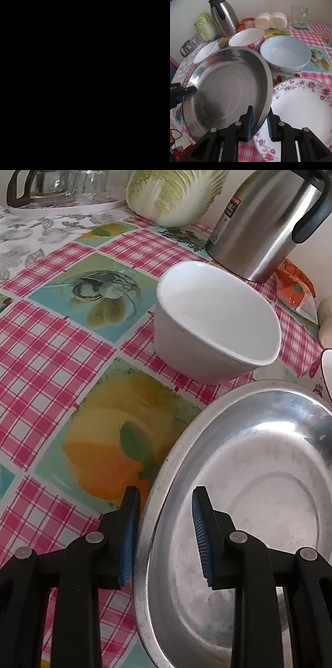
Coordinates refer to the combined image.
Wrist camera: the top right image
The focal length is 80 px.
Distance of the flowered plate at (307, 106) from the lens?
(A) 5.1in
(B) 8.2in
A
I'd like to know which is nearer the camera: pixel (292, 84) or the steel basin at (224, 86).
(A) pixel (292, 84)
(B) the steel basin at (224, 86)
A
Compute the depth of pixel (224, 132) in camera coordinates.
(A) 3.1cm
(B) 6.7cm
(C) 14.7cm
B
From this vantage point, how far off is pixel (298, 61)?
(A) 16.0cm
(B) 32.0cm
A
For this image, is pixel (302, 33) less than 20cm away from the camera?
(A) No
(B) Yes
A
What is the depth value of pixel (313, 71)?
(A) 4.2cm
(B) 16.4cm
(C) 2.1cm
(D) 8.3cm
B
